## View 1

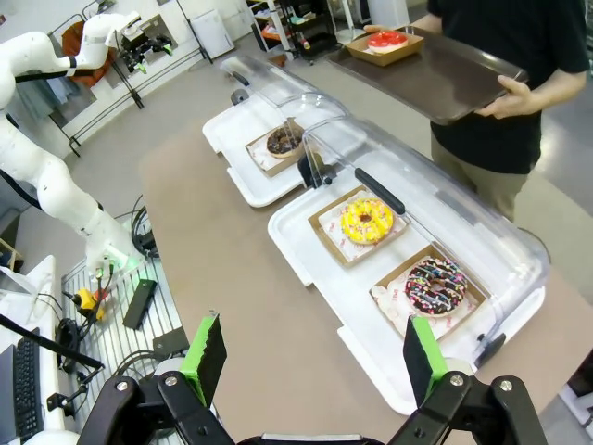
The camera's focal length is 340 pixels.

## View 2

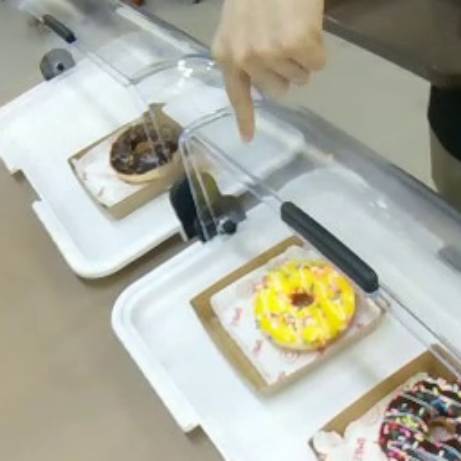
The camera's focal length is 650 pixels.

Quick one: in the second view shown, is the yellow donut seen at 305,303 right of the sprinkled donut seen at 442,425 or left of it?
left
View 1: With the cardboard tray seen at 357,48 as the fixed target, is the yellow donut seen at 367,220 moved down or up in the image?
up
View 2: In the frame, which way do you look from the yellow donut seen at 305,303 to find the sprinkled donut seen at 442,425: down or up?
down
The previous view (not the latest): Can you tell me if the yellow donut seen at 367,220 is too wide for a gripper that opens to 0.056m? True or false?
true
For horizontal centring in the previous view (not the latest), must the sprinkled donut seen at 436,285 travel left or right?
left
